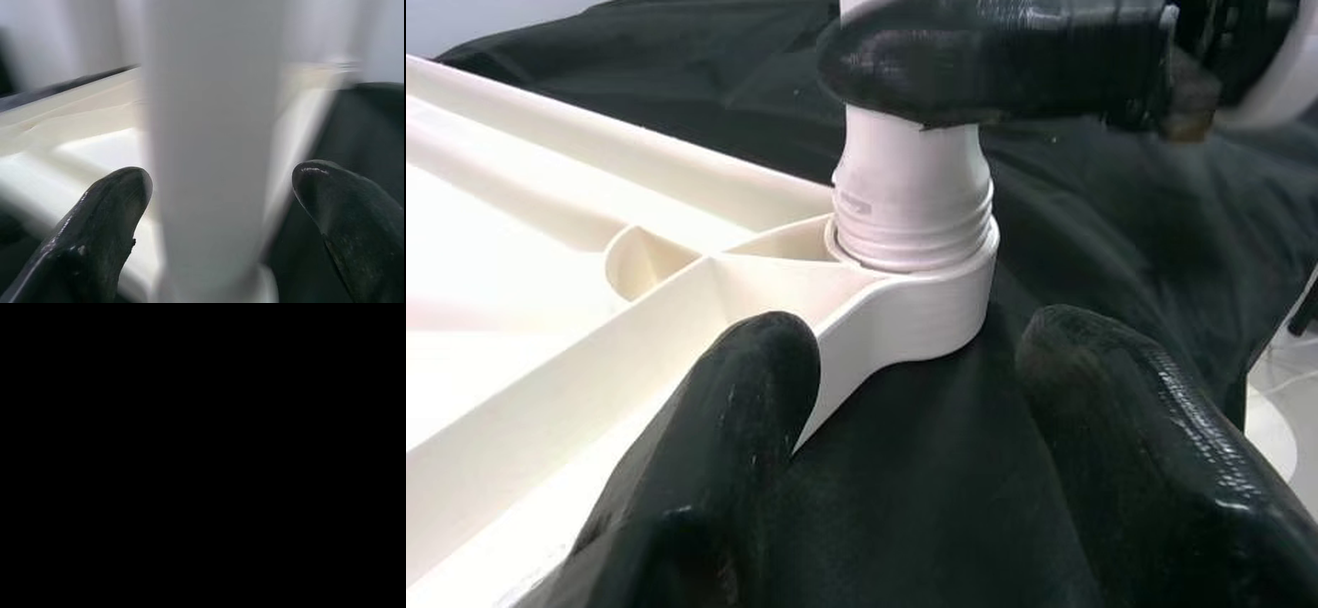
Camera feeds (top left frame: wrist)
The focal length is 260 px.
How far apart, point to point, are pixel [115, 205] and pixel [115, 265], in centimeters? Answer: Somewhere around 1.6 centimeters.
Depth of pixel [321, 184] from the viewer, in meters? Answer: It's roughly 0.082 meters from the lens.
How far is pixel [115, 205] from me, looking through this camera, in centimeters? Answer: Somewhere near 7.2 centimeters.
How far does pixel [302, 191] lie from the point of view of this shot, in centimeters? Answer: About 9.1 centimeters from the camera.
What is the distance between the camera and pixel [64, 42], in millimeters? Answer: Close to 836 millimeters.
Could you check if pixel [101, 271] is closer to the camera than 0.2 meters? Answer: yep
